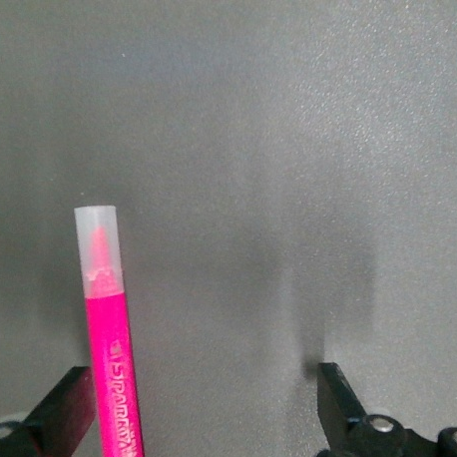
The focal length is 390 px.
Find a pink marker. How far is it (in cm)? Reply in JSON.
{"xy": [110, 334], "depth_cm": 14.2}
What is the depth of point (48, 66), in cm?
15.8
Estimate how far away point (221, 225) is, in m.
0.157
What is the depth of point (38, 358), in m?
0.166
